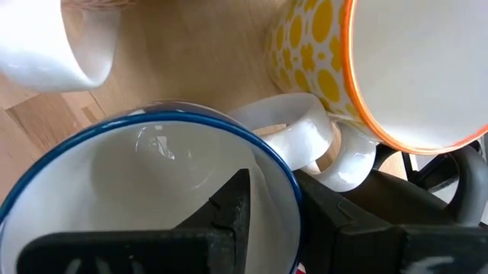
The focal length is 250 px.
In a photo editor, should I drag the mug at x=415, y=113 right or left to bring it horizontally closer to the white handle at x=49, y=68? Left.
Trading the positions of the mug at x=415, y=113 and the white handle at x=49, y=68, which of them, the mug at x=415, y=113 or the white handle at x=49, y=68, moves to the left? The mug.
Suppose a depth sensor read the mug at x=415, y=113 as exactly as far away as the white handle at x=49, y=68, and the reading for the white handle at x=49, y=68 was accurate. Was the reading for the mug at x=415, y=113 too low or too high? Too low.
